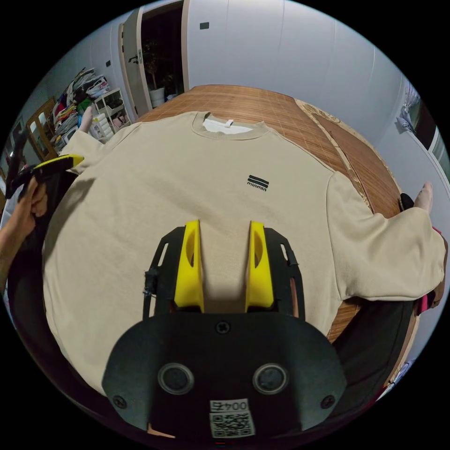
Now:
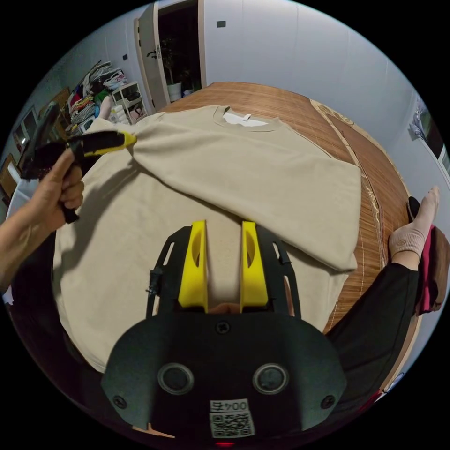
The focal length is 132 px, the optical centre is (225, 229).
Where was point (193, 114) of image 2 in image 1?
[171, 123]
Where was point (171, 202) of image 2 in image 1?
[146, 237]
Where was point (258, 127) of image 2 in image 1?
[242, 134]
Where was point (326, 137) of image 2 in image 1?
[314, 139]
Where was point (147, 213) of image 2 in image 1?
[123, 250]
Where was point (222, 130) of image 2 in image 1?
[201, 140]
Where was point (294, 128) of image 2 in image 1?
[280, 132]
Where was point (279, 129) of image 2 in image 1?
[264, 135]
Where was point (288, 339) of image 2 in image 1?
on the gripper
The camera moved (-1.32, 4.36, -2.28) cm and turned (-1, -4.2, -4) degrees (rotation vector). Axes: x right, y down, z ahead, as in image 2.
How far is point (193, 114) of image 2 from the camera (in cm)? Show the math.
In image 1: (171, 123)
Lens distortion: too large to triangulate
Estimated depth ≈ 33.5 cm
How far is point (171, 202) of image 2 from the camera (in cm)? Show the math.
In image 1: (146, 237)
Lens distortion: too large to triangulate
Estimated depth ≈ 19.9 cm
